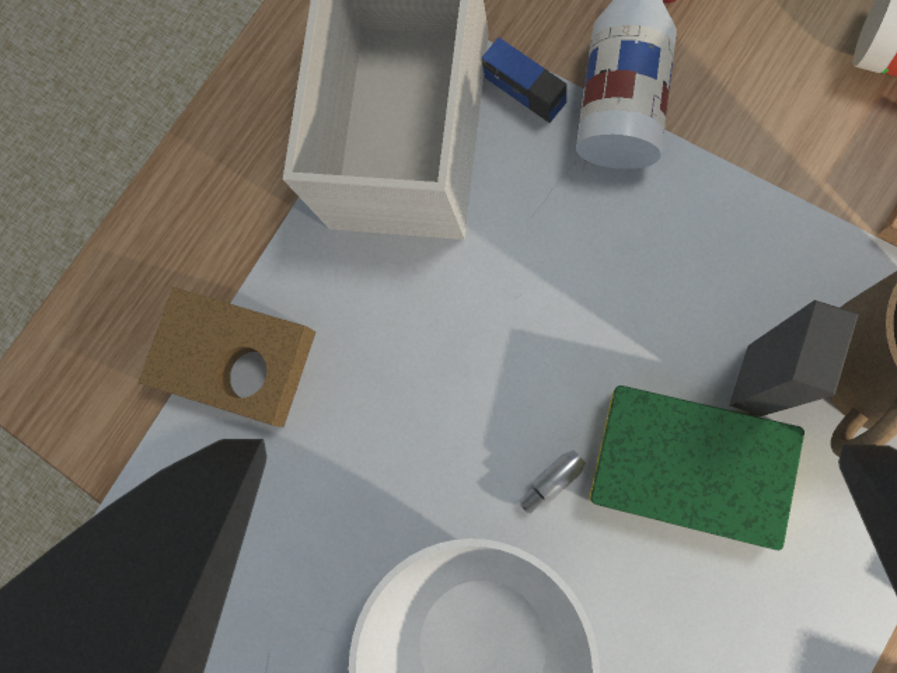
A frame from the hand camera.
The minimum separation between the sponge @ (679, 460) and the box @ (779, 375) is 4 millimetres.
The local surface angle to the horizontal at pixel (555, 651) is 55 deg.
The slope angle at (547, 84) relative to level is 0 deg.
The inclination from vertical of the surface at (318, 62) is 0 deg.
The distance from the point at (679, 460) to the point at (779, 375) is 94 millimetres.
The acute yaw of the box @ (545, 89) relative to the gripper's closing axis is 38 deg.
